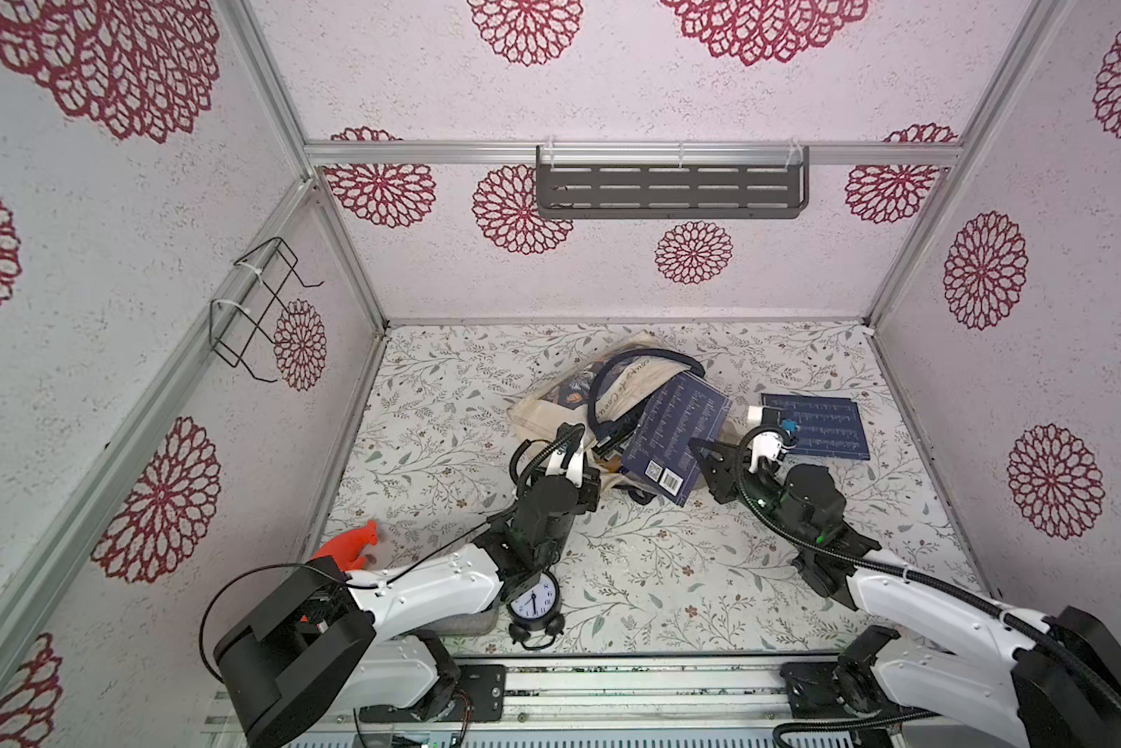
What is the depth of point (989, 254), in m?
0.922
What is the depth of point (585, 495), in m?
0.747
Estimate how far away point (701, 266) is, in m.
1.175
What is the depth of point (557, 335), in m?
1.216
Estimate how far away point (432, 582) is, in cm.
53.0
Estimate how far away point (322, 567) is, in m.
0.463
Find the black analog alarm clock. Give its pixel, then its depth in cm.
(534, 616), 80.1 cm
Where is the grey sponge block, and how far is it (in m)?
(469, 625), 0.783 m
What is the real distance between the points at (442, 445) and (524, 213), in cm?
49.3
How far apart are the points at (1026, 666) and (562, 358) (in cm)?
90.4
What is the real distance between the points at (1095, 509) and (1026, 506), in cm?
12.1
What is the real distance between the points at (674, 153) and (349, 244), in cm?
68.4
